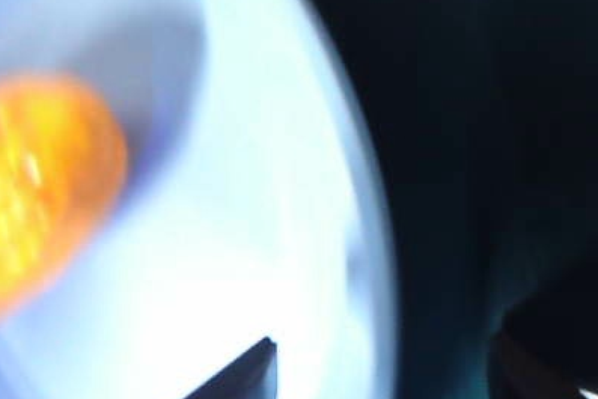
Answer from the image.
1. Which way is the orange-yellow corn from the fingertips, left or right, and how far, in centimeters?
The side-to-side move that centers the gripper on the orange-yellow corn is 7.5 cm left.
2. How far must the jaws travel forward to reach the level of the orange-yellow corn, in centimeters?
Counting only the direction the gripper points, the orange-yellow corn is ahead of the jaw tips by 2.1 cm.
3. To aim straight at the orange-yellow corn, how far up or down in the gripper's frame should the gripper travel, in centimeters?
In the tool frame, the up-or-down offset from the tool line to the orange-yellow corn is 2.6 cm up.
